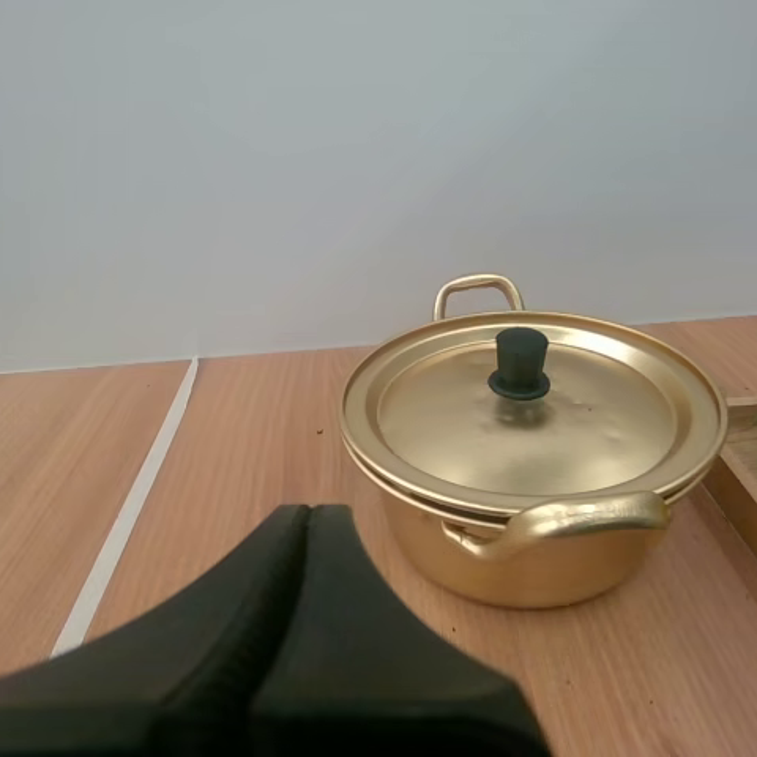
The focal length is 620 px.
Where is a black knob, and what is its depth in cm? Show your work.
Location: (518, 363)
Edge pixels: (518, 328), (518, 401)
Size in the image = 401 − 328 = 73 px
Actual size ≈ 3.2 cm
Distance = focal length × actual size / size in the image = 620 × 3.2 / 73 = 27.2 cm
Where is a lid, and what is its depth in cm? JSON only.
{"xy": [535, 402], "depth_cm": 26.9}
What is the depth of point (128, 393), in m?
0.457
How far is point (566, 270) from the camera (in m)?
0.472
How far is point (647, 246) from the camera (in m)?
0.463
